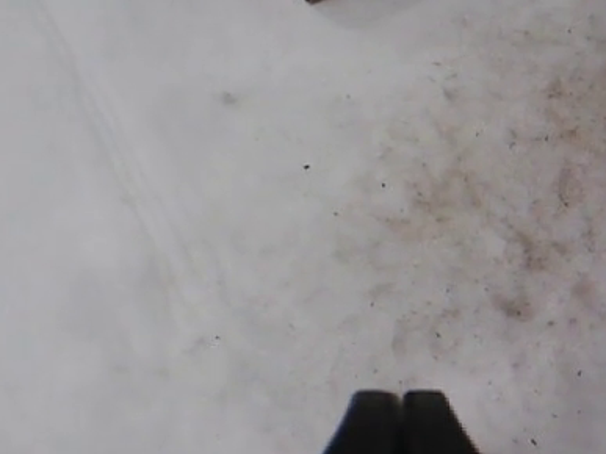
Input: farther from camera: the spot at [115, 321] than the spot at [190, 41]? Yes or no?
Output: no
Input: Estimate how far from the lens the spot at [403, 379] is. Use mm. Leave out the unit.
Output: 289
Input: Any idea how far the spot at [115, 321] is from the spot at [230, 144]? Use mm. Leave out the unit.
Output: 92
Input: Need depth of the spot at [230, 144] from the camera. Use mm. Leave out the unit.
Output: 352
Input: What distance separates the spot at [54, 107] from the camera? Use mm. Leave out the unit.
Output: 378
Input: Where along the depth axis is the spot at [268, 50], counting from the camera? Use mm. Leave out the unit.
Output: 375
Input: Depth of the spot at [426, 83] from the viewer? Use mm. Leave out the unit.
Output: 352
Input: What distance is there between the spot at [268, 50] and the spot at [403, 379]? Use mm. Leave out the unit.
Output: 175
